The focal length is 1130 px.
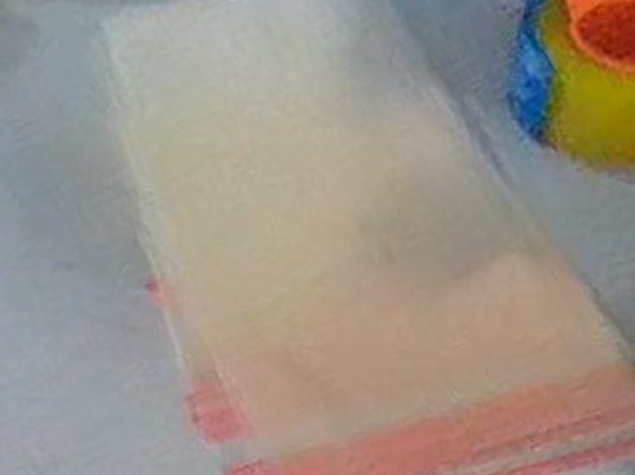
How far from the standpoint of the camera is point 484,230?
664 millimetres

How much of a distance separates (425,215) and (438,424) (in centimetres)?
14.9

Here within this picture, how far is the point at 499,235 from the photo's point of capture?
661 mm

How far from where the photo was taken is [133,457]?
1.784 feet

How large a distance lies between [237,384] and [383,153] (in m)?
0.203

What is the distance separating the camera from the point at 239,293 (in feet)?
2.036

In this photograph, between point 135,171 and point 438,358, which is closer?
point 438,358

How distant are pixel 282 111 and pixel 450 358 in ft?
0.744

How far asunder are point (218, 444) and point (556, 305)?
0.656ft

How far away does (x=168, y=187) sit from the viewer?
684 mm

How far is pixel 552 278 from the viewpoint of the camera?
637mm

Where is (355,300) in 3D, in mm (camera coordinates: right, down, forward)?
(20, 35, 627)

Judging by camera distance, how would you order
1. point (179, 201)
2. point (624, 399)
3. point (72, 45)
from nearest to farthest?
point (624, 399) < point (179, 201) < point (72, 45)

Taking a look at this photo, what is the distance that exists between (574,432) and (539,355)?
0.050 metres

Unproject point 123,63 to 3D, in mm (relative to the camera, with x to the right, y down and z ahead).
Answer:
(-137, -123, 790)

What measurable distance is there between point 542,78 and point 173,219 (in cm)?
23.5

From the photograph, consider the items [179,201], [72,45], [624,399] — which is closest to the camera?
[624,399]

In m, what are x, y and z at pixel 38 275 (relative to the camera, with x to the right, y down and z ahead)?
(-0.159, 0.022, 0.631)

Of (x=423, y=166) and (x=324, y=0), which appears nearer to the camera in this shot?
(x=423, y=166)

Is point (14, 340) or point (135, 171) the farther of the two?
point (135, 171)

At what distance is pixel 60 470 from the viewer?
538 millimetres

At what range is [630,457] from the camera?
54.9 cm

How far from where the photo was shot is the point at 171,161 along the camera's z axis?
2.309 ft
